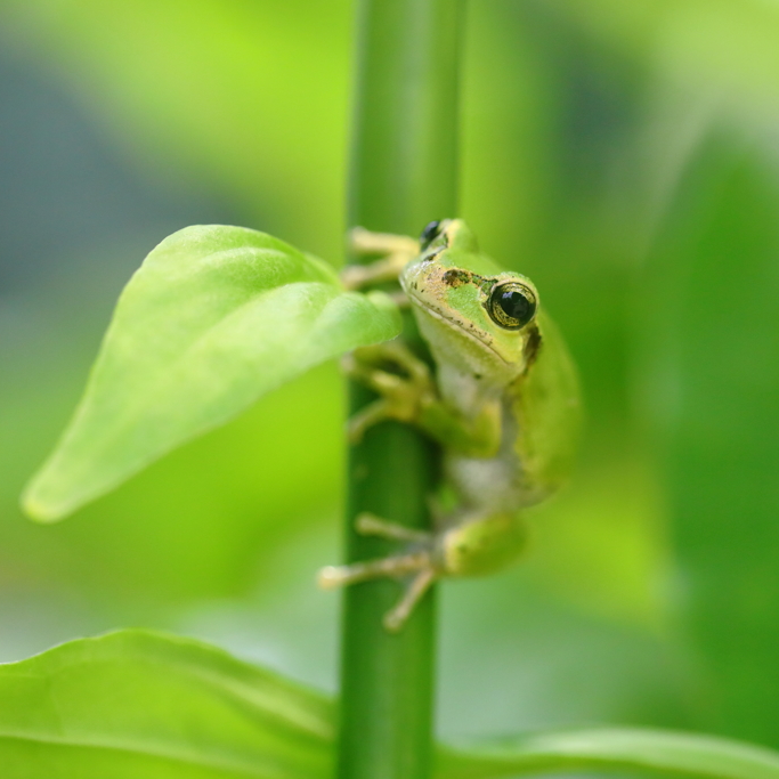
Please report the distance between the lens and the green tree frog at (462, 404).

Approximately 12.2 centimetres

